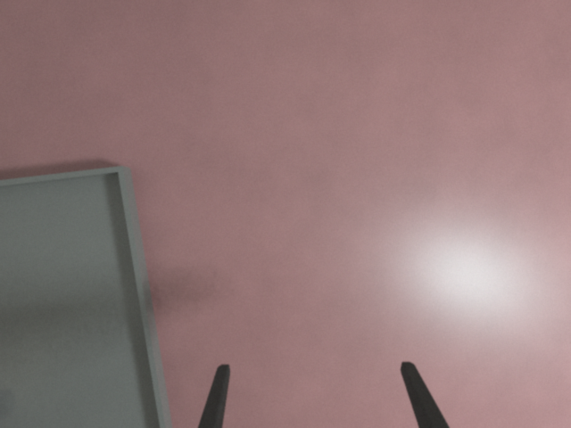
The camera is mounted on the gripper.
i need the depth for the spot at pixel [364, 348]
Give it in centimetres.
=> 19.6 cm
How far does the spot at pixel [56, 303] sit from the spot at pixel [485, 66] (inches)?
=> 11.0 in
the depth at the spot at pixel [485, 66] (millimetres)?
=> 198 mm
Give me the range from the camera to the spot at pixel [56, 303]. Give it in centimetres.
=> 17.0 cm
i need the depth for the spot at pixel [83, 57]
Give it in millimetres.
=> 170 mm
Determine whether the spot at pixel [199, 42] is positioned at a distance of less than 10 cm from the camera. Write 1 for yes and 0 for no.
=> 0
